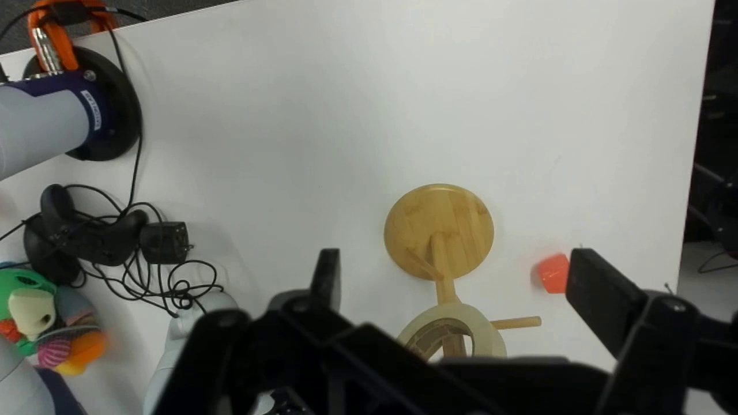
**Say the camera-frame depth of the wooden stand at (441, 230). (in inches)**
~24.3 inches

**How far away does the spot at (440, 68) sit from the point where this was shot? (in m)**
~0.538 metres

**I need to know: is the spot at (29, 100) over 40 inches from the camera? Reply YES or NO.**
NO

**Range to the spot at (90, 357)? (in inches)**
~29.5 inches

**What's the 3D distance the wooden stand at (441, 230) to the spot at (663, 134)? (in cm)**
~31.3 centimetres

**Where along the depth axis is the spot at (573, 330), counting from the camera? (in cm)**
~68.8 centimetres

